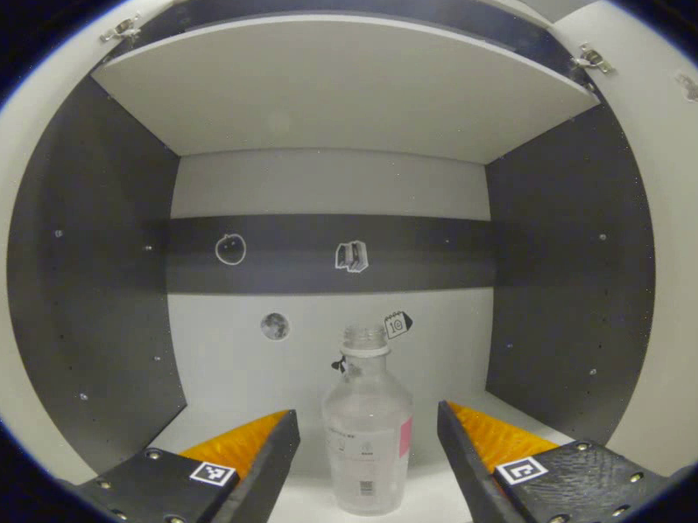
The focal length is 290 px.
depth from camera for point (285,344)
about 14.2 inches
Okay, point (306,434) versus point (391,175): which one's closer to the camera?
point (306,434)
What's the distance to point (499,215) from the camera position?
about 15.5 inches
